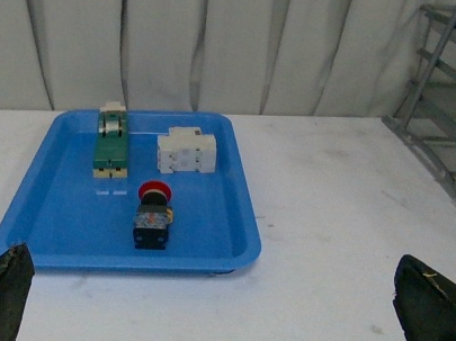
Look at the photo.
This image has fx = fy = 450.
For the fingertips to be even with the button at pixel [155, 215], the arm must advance 300 millimetres.
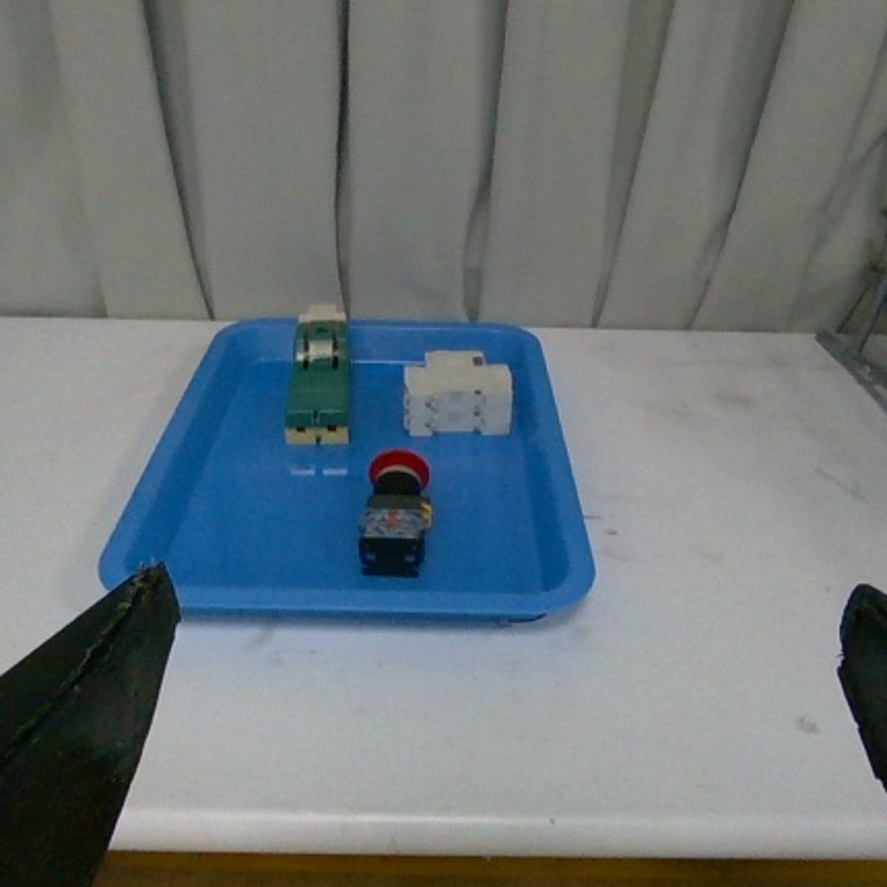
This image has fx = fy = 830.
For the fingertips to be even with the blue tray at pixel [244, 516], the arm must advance 334 millimetres.
